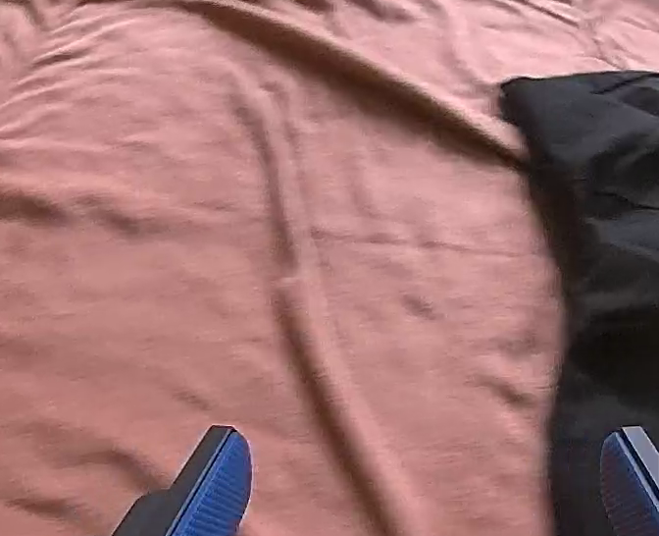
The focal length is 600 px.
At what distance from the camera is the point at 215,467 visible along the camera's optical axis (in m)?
0.10

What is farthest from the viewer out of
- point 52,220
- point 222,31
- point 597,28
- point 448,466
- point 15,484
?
point 597,28

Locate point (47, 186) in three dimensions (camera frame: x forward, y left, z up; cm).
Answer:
(27.0, 13.9, 3.9)

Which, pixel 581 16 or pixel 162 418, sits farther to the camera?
pixel 581 16

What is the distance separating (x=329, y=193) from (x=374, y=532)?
16.2cm

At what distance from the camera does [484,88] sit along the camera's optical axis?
0.37 m

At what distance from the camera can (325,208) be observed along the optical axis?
0.29 meters

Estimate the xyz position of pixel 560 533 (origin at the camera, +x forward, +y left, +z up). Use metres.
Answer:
(0.208, -0.088, -0.105)

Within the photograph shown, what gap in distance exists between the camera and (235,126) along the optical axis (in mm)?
313

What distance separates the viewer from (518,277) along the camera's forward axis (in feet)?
0.93

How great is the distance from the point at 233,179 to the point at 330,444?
13.9cm

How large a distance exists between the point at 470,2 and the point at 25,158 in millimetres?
342

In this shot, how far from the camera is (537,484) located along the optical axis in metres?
0.22

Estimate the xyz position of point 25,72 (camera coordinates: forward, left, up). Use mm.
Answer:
(316, 185, 115)

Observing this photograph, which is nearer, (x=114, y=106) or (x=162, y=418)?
(x=162, y=418)

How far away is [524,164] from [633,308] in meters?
0.12

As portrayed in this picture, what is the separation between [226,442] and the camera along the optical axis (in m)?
0.11

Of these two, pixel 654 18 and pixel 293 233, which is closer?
pixel 293 233

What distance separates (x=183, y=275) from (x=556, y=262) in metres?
0.18

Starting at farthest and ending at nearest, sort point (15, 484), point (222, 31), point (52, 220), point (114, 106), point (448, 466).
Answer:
point (222, 31), point (114, 106), point (52, 220), point (448, 466), point (15, 484)

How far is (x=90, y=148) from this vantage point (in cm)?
28.9

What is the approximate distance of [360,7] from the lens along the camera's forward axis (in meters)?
0.40

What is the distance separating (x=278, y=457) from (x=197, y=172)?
146 mm
